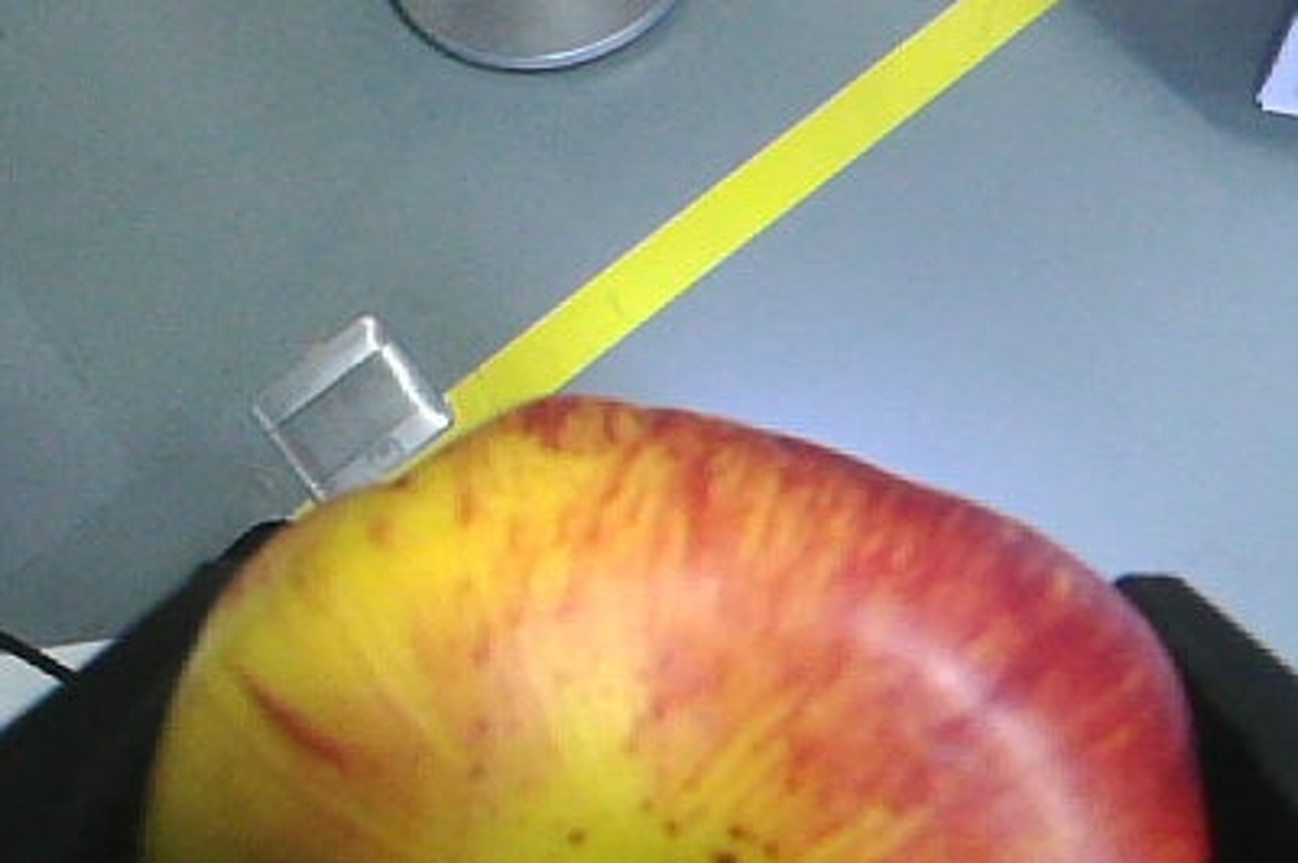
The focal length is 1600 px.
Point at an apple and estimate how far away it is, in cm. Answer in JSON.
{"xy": [640, 760], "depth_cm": 8.7}
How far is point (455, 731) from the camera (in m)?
0.09
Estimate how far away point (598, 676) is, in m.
0.09
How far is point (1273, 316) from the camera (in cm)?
119.2
